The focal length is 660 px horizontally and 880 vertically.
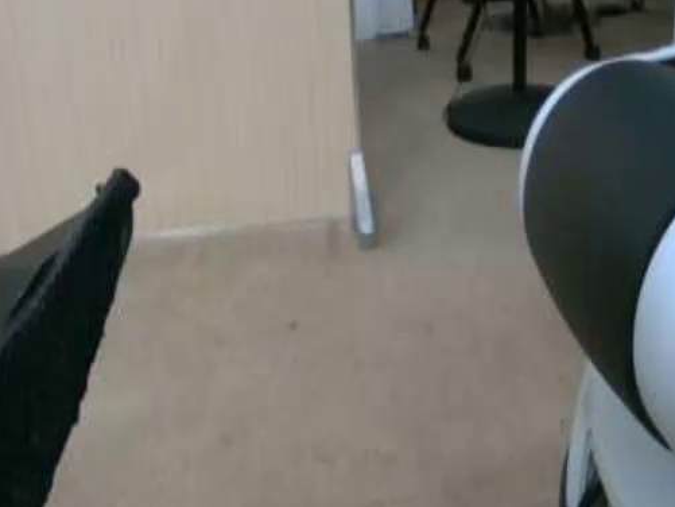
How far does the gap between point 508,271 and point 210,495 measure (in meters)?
0.603

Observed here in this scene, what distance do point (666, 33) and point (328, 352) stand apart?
80.84 inches

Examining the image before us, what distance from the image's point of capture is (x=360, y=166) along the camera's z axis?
4.234ft

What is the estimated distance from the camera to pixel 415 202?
54.86 inches

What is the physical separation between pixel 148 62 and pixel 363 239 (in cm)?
47.0

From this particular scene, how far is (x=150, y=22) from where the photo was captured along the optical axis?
3.986 ft

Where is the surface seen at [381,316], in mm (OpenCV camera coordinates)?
(72, 75, 1058)

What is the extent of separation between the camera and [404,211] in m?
1.360

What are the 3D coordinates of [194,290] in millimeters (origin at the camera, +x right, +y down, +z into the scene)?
(-248, 48, 1163)

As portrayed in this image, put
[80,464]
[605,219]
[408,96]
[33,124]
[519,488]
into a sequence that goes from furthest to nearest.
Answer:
[408,96]
[33,124]
[80,464]
[519,488]
[605,219]

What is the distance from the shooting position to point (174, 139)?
1.276 metres

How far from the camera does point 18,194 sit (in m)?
1.291

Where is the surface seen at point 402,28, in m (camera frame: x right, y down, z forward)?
(0.275, -0.713, 2.749)

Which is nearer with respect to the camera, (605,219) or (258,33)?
(605,219)

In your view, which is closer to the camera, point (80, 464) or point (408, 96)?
point (80, 464)

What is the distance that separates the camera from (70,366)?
0.097m

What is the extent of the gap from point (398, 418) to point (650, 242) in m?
0.571

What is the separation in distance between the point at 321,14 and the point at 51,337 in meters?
1.185

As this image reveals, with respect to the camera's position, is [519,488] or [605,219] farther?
[519,488]

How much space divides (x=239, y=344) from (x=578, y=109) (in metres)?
0.697

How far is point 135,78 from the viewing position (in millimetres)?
1242

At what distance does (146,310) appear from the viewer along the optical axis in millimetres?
1118

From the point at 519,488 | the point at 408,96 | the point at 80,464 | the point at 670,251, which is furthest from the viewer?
the point at 408,96
